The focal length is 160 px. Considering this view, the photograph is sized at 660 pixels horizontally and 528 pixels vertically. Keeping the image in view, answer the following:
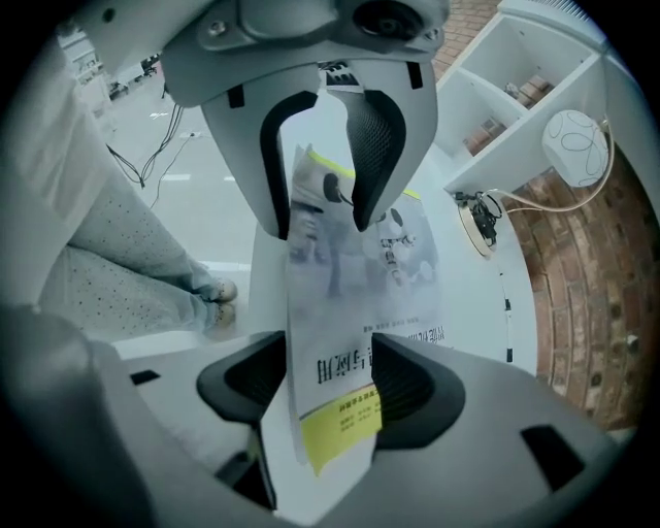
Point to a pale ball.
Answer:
(578, 144)

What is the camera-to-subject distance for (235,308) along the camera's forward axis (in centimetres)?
76.9

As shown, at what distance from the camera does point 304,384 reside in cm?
8.3

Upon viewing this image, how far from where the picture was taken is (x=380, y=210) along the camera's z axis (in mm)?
106

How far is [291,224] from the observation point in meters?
0.114

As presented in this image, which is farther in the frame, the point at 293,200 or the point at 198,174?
the point at 198,174

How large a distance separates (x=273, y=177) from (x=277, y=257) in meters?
0.068

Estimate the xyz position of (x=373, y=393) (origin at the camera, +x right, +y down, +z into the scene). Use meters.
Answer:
(0.038, 0.110, 0.102)

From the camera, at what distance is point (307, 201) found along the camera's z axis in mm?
125

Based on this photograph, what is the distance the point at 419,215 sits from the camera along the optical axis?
0.628 feet

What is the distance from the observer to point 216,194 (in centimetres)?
93.3

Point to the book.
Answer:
[340, 407]

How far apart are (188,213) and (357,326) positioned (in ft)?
4.113

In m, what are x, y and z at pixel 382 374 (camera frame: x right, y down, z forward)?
(0.029, 0.061, 0.069)

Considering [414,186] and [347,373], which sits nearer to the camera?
[347,373]

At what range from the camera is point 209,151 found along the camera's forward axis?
1.017 metres

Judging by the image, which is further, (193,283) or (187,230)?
(187,230)

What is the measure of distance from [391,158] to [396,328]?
0.130m

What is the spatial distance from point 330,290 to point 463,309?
9.10 inches
